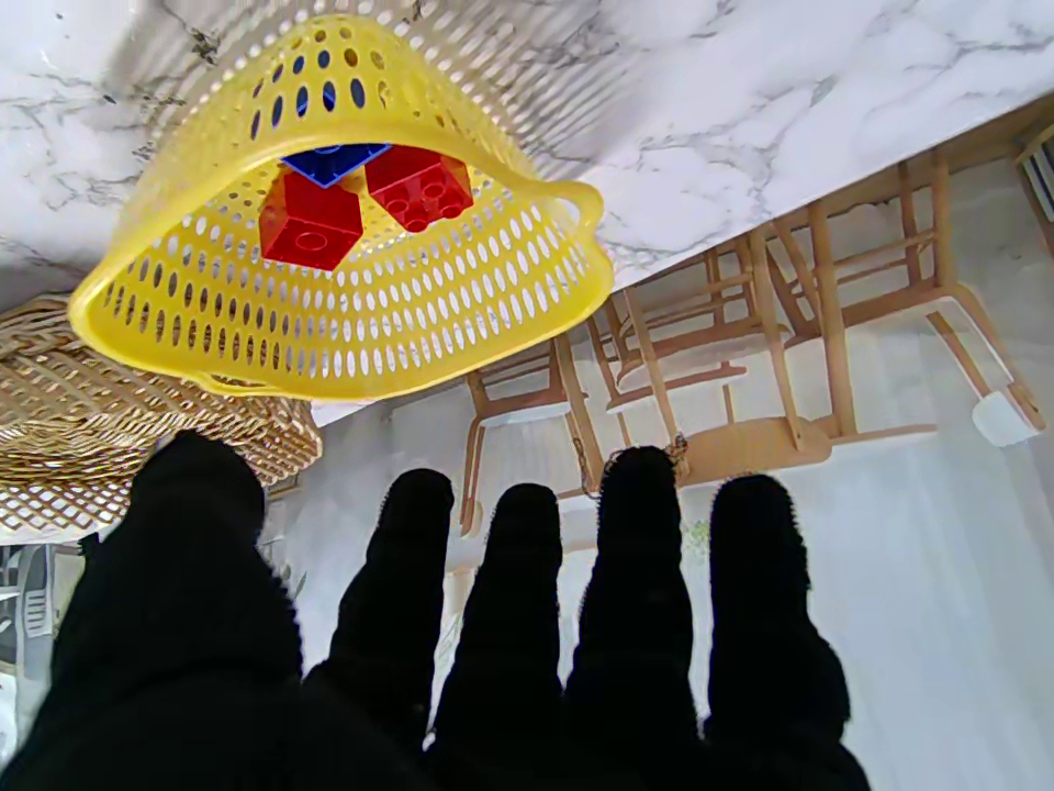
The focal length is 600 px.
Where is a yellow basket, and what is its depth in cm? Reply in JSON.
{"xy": [447, 294], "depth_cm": 29.0}
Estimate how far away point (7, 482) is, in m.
0.453
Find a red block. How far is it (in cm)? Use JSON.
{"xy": [310, 215], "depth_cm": 22.8}
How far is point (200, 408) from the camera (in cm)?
29.3
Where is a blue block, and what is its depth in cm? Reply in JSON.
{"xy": [345, 163], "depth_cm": 20.5}
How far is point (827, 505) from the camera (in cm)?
60.1
